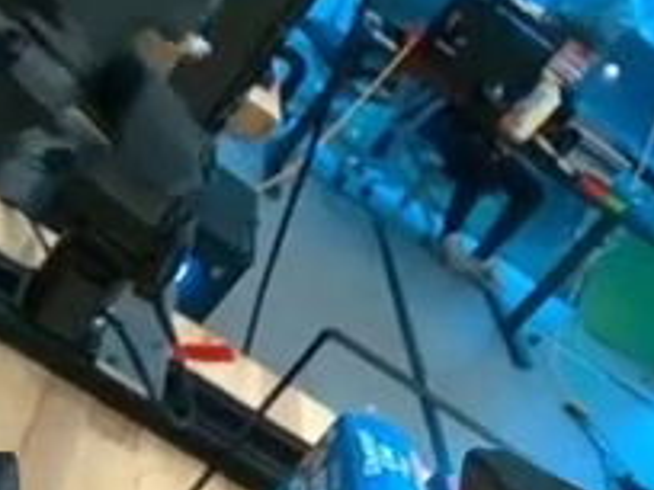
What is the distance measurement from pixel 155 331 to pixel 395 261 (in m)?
3.782

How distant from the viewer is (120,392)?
0.671 meters

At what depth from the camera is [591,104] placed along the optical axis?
14.503 feet

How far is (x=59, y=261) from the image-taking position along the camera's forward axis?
2.125 feet

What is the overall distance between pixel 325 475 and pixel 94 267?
0.255 m

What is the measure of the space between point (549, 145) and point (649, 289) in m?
0.808

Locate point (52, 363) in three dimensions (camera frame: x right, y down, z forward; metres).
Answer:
(-0.179, 0.077, 0.657)

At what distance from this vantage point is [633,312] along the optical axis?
4.607m

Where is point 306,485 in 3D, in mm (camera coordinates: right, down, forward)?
(-10, 109, 470)

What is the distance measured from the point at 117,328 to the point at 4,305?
0.081 metres

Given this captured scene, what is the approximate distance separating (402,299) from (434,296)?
0.337m

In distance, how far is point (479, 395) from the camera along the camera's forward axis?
384.1 cm

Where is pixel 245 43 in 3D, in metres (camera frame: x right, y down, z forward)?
(-0.048, -0.114, 0.601)

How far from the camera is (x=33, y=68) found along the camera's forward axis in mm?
315

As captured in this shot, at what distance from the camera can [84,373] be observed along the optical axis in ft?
2.176

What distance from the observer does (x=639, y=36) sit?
4.355 meters

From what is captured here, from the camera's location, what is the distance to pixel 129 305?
2.371 feet
